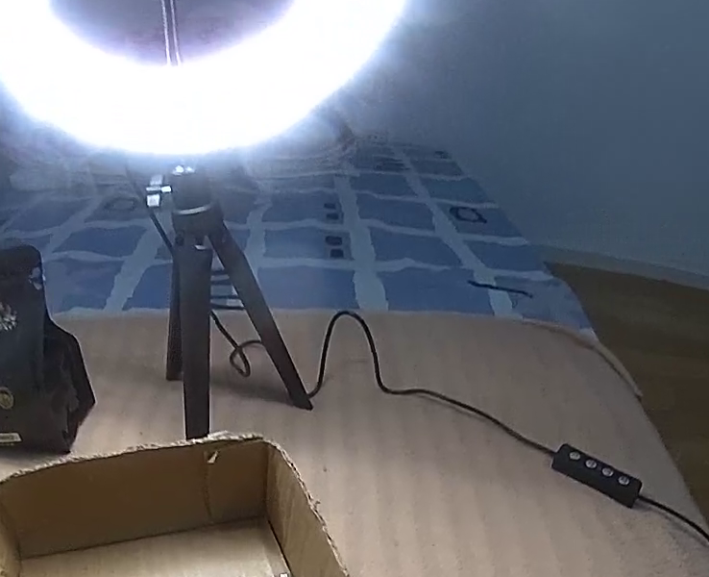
The camera is separated from the spot at [158, 61] by 315 mm.
For the spot at [399, 78] versus the spot at [524, 458], closer to the camera is the spot at [524, 458].
The range from the camera to the spot at [355, 251] is 794 mm.
